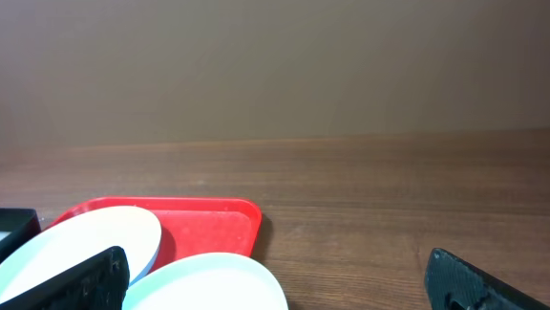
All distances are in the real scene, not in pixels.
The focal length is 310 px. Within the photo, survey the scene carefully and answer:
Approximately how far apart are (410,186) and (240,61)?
36.7 cm

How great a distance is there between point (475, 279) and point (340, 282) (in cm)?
25.3

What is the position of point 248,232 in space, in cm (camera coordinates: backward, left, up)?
(-38.6, 3.2, -9.5)

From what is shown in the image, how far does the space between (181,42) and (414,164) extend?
0.47 m

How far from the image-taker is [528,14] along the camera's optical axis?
1.522 ft

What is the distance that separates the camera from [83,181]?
1.869 ft

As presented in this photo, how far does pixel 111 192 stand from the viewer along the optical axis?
521 millimetres

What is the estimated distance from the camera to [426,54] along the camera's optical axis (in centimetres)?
51.5

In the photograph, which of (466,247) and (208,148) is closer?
(466,247)

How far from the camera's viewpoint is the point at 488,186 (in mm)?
412

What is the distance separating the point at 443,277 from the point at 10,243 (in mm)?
473

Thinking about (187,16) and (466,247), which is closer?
(466,247)

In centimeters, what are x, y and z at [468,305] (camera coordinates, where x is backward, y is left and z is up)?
(-7.5, -4.7, -3.7)

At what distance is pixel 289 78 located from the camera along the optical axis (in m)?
0.58

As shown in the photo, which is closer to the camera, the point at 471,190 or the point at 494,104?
the point at 471,190

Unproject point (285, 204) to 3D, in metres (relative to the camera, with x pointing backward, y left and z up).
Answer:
(-0.433, -0.015, -0.068)

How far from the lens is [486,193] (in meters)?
0.40

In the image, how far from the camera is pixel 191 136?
26.83 inches

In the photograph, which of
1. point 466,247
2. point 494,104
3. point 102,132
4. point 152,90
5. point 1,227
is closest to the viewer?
point 466,247

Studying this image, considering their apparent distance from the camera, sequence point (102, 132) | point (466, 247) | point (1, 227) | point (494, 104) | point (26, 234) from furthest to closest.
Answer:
1. point (102, 132)
2. point (494, 104)
3. point (1, 227)
4. point (26, 234)
5. point (466, 247)

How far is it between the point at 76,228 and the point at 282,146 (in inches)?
13.96

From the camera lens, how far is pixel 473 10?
0.47m

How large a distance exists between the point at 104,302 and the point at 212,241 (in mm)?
304
